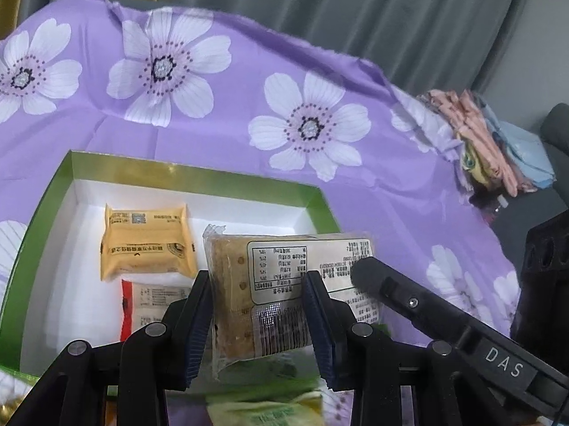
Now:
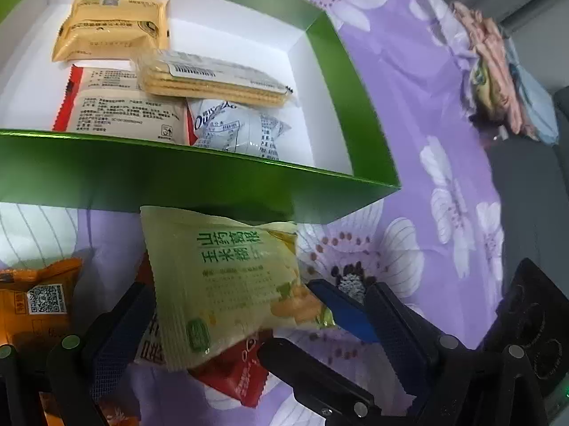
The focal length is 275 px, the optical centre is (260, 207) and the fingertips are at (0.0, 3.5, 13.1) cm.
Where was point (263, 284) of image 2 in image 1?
out of view
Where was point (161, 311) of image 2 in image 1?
out of view
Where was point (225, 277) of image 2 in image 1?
out of view
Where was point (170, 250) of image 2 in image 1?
out of view
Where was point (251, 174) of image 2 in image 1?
[284, 382]
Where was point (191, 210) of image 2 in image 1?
[243, 402]
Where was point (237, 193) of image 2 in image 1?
[274, 390]
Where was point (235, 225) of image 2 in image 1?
[275, 405]
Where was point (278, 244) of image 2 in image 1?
[308, 411]
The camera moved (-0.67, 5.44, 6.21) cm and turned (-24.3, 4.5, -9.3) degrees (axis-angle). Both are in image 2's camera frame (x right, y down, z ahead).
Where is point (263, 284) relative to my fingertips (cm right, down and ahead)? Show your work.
In image 1: out of view, so can't triangulate
Estimated depth ≈ 12.1 cm
Right of the camera = (x − centre x) × depth / focal length = (263 − 260) × 12.1 / 275 = 0.1 cm
Down from the camera = (y − centre y) × depth / focal length = (284 − 207) × 12.1 / 275 = 3.4 cm
Offset = (right, down, depth) − fingertips = (0.1, 3.4, 12.1) − (0.0, 3.5, 13.1) = (0.1, -0.1, -1.0) cm
Between the fingers? yes
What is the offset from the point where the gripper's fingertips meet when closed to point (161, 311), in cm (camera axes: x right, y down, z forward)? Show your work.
In image 1: out of view, so can't triangulate
Estimated depth ≈ 11.2 cm
Right of the camera ≈ -4.5 cm
Down from the camera ≈ 4.7 cm
Offset = (right, down, depth) − fingertips = (-4.5, 4.7, 11.2) − (0.0, 3.5, 13.1) = (-4.5, 1.2, -1.9) cm
Between the fingers? maybe
